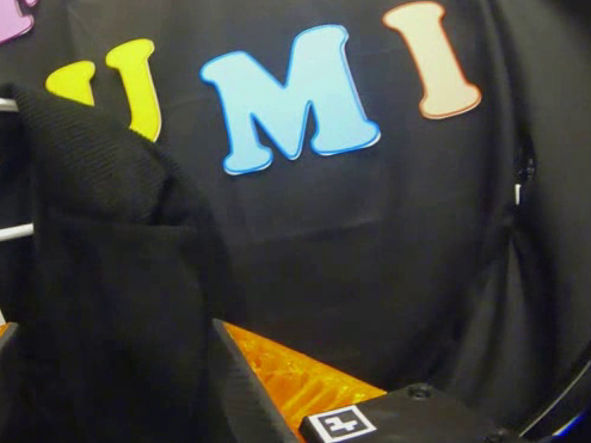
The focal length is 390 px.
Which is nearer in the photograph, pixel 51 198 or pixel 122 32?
pixel 51 198

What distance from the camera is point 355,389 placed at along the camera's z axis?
10.6 cm

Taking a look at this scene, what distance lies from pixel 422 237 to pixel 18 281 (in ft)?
2.544

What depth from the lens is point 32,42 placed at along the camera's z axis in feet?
2.219

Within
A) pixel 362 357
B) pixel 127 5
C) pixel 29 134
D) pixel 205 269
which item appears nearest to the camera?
pixel 29 134

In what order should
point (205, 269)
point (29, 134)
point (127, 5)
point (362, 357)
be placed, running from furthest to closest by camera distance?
point (362, 357)
point (127, 5)
point (205, 269)
point (29, 134)

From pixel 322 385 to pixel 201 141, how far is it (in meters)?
0.734

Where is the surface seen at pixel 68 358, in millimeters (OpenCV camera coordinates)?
(-125, 102, 192)

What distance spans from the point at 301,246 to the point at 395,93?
404mm

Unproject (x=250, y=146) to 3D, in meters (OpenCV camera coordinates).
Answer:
(-0.090, -0.172, 0.768)

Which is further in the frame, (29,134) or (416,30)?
(416,30)

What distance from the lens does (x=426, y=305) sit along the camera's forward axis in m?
0.869

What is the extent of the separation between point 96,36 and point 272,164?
1.757 ft

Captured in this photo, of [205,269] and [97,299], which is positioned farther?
[205,269]

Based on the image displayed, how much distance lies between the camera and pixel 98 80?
0.728 m

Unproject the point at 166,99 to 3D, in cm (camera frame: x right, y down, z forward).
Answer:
(-26.6, -29.8, 75.0)

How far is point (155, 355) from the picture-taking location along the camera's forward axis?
203 mm

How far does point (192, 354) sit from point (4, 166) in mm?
173

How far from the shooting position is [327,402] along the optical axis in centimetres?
9.9

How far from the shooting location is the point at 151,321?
199 millimetres

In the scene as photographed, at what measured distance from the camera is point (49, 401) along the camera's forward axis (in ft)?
0.643

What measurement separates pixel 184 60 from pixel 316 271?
58.6 centimetres

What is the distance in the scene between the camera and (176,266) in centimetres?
20.5
